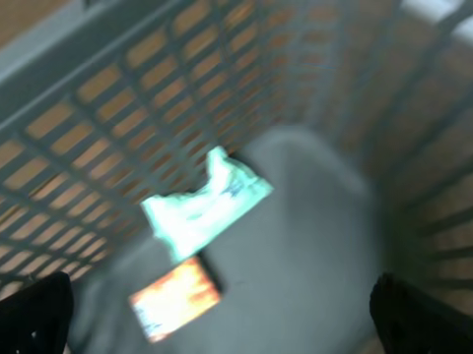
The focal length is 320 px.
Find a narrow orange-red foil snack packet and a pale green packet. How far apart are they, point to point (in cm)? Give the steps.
Narrow orange-red foil snack packet: at (181, 295), depth: about 31.4 cm
Pale green packet: at (190, 216), depth: about 33.1 cm
Gap in the image plane: about 7.6 cm
Depth gap = 33.1 - 31.4 = 1.7 cm
Straight-line distance = sqrt(gap in the image plane^2 + depth gap^2) = sqrt(7.6^2 + 1.7^2) = 7.8 cm
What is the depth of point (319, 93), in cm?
31.8
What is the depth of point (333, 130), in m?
0.344
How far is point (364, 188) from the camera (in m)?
0.353
